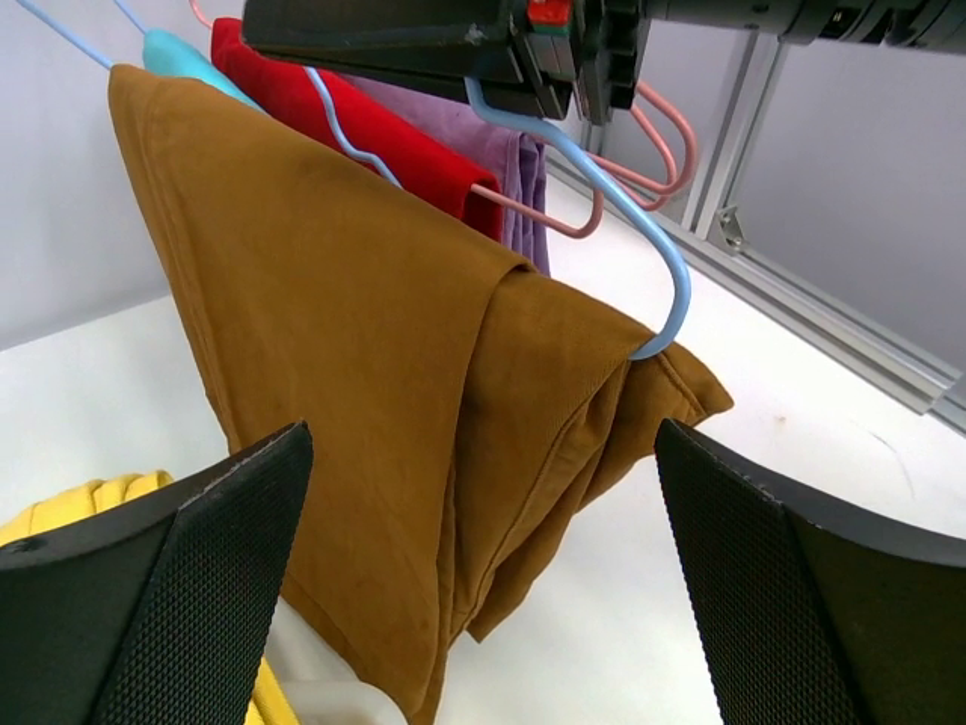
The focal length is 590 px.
Q1. The lilac cloth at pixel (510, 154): nearer than 40 centimetres to the end effector's fingertips?
(a) Yes
(b) No
A1. a

